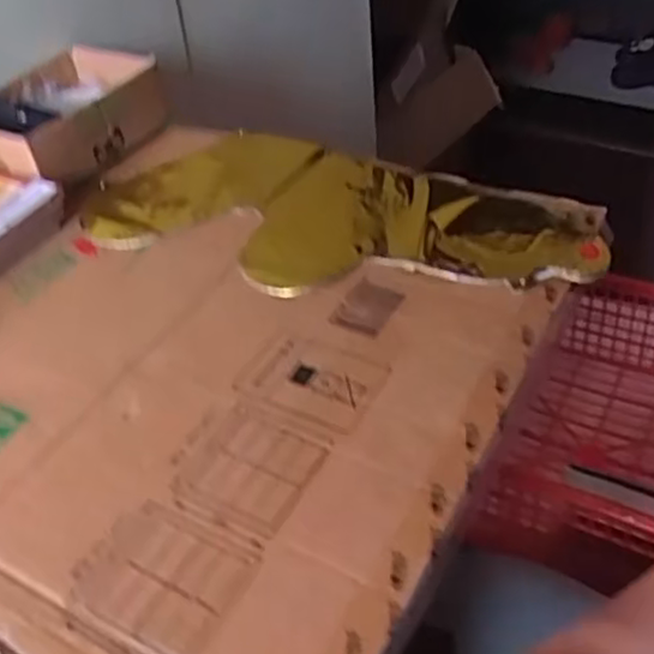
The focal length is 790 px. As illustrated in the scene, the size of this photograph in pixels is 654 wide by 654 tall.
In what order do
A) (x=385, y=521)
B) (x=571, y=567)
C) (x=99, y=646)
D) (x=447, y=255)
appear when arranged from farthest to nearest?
(x=571, y=567) → (x=447, y=255) → (x=385, y=521) → (x=99, y=646)

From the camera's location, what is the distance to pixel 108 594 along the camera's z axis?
0.432 metres

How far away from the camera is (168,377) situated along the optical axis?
55.2 centimetres

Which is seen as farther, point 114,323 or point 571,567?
point 571,567

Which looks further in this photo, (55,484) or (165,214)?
(165,214)

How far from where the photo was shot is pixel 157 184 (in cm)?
78.5

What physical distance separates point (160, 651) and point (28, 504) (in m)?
0.130

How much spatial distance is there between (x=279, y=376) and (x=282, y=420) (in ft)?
0.135

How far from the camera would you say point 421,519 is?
1.507 feet

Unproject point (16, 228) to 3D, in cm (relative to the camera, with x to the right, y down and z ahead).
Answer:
(-27.0, -8.6, 67.7)

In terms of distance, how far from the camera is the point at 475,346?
56.5 centimetres

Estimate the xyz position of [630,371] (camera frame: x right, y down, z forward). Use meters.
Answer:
(0.418, 0.061, 1.095)

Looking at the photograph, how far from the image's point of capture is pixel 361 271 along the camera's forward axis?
2.072ft

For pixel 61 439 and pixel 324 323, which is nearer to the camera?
pixel 61 439

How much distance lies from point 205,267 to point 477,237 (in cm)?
22.5

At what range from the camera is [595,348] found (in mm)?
1117

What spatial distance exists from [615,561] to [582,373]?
29.9 cm

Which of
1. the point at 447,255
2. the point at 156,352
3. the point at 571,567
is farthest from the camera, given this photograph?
the point at 571,567

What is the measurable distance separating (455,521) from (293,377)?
152mm

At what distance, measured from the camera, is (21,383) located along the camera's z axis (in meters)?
0.557

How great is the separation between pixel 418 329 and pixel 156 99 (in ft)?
1.603

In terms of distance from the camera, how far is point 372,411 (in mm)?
522

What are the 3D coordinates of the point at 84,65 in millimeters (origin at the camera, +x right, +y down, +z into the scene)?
(-273, -295, 874)
